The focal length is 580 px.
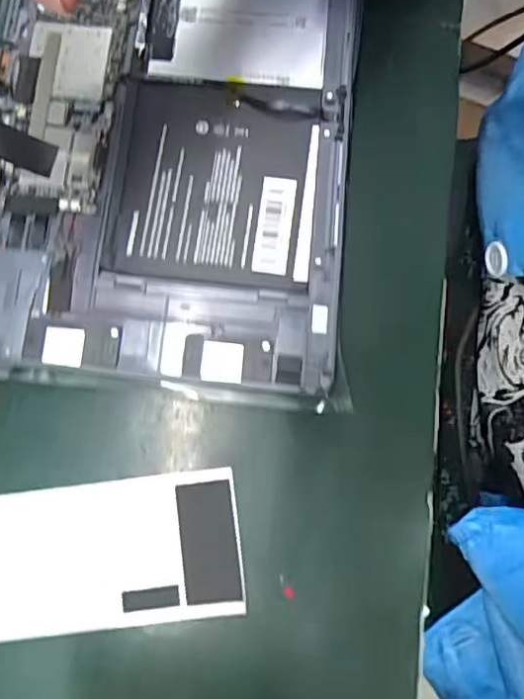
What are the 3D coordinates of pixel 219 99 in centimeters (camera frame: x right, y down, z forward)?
(-2.0, -11.6, 26.1)

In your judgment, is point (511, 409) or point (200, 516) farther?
point (511, 409)

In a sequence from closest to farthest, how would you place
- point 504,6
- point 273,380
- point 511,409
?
point 273,380
point 511,409
point 504,6

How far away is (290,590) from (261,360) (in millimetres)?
98

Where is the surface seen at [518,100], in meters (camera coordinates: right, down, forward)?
(0.137, -0.134, 0.313)

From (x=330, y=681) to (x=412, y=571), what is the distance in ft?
0.18

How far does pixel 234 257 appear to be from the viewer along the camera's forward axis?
0.25 metres

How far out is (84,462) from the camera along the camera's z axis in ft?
0.86

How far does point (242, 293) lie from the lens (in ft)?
0.82

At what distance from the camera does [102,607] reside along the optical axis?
0.831 ft

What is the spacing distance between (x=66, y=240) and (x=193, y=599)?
163 mm

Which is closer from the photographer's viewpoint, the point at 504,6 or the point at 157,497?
the point at 157,497

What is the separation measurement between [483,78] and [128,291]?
90.2cm

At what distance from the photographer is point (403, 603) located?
25.7cm

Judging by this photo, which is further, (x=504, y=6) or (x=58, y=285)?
(x=504, y=6)

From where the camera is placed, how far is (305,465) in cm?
26.6

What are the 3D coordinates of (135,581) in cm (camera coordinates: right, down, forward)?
(-5.4, 9.8, 25.5)

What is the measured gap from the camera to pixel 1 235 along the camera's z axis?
248mm

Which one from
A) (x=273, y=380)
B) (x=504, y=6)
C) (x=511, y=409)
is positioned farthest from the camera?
(x=504, y=6)

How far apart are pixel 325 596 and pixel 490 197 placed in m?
0.24

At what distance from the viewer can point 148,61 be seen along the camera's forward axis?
26.1 centimetres

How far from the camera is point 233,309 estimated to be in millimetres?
250

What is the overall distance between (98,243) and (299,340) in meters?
0.10
